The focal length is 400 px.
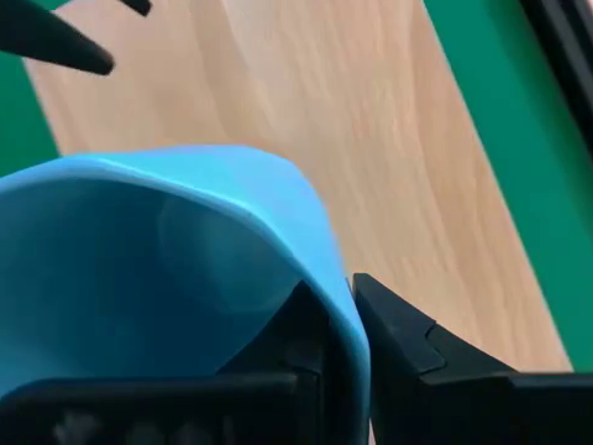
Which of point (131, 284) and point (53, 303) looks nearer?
point (53, 303)

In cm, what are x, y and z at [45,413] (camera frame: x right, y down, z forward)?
(-2.2, 1.6, 3.5)

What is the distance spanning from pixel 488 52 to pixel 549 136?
0.182ft

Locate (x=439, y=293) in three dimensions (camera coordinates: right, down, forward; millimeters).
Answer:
(66, 33, 183)

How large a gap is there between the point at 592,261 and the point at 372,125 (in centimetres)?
14.1

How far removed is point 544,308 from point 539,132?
0.095m

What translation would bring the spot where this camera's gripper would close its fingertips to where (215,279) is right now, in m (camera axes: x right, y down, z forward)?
(-0.048, 0.004, 0.055)

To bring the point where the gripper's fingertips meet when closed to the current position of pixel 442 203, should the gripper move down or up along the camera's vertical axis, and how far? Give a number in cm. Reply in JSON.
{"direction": "up", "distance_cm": 2.8}

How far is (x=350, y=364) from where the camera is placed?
0.241ft

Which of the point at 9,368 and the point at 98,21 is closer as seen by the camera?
the point at 9,368

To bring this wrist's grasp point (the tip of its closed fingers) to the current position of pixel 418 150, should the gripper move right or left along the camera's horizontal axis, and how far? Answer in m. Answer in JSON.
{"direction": "right", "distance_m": 0.041}

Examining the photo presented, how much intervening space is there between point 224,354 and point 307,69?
0.132 metres

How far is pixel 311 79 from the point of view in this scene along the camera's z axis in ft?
0.622

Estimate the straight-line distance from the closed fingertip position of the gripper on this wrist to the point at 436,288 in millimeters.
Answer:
91

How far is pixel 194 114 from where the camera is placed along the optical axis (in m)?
0.203

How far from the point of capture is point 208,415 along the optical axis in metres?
0.035

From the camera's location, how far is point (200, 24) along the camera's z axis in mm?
200

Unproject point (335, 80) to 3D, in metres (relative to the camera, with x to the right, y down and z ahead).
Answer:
(0.018, -0.066, 0.187)

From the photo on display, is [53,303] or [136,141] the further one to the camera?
[136,141]

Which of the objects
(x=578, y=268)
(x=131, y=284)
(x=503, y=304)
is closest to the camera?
(x=131, y=284)

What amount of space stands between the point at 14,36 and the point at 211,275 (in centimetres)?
9.9

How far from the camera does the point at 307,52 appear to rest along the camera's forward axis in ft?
0.621

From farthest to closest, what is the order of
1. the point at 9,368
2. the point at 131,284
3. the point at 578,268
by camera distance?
the point at 578,268 → the point at 131,284 → the point at 9,368

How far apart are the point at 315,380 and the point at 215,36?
0.609ft

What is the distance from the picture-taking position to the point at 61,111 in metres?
0.216

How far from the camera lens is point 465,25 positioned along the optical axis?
0.212 meters

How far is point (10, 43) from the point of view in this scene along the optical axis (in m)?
0.097
